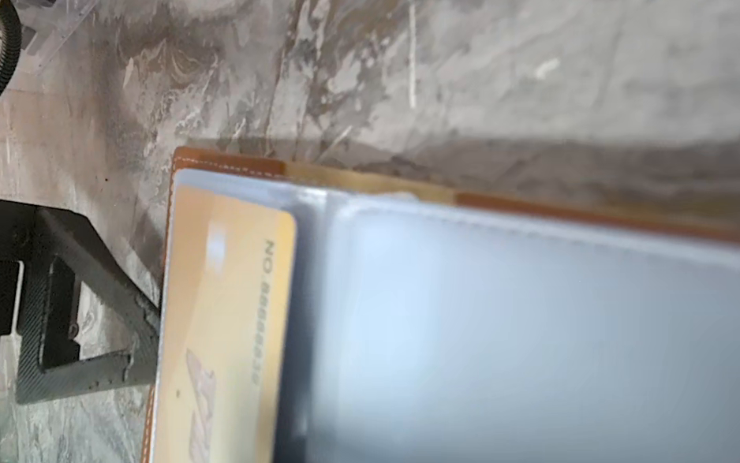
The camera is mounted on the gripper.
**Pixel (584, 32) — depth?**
Roughly 7.4 centimeters from the viewpoint.

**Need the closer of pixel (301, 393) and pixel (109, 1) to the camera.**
Pixel (301, 393) is nearer.

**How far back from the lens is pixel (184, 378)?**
The depth is 12.0 centimeters.

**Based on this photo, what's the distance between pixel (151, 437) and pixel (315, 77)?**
Looks like 9.8 centimeters.

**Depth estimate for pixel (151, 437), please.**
Looks like 13.5 centimeters.

